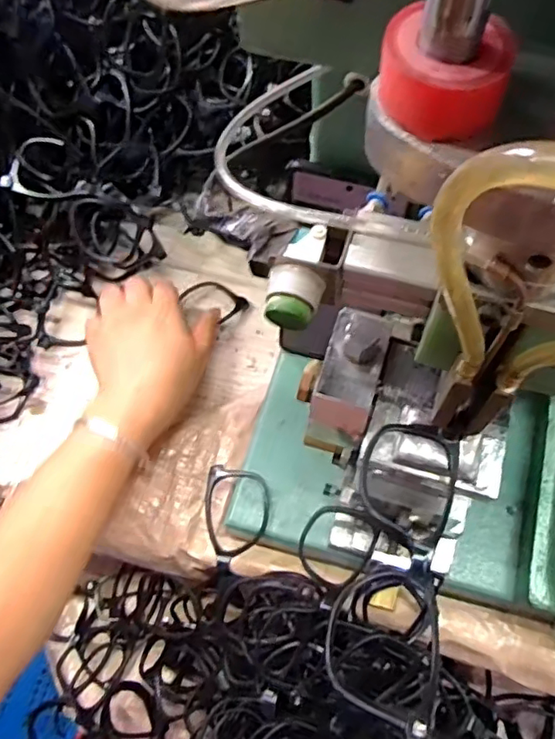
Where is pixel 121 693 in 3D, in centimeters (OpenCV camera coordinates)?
(-13.7, 29.0, 53.2)

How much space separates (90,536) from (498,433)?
292 mm

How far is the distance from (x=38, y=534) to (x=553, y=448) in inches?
14.43

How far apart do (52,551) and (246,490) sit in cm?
13.7

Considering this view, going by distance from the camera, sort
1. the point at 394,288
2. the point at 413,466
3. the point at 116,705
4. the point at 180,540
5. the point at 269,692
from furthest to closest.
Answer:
the point at 116,705 > the point at 180,540 > the point at 269,692 > the point at 413,466 > the point at 394,288

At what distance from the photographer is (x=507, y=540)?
1.375 feet

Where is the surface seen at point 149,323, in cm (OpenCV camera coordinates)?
(-10.1, -3.6, 48.3)

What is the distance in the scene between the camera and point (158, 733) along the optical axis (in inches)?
18.77

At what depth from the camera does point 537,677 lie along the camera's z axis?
0.42 m

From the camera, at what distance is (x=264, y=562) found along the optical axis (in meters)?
0.46

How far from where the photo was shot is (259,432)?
0.47 meters

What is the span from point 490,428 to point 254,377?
0.27 meters

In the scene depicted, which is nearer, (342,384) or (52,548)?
(342,384)

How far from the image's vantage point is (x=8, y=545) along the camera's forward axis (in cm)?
40.3

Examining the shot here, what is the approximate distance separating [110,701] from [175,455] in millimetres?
236

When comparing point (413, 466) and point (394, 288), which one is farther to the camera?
point (413, 466)

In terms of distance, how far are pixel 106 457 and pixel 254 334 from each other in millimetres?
192

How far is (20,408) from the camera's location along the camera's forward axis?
0.54m

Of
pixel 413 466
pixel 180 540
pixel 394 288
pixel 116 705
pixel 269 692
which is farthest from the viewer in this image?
pixel 116 705

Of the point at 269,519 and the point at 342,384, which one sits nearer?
the point at 342,384

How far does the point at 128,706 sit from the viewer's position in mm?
526

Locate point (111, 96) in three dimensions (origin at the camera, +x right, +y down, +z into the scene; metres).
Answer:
(-0.138, -0.230, 0.515)

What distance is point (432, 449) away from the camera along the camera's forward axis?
295mm
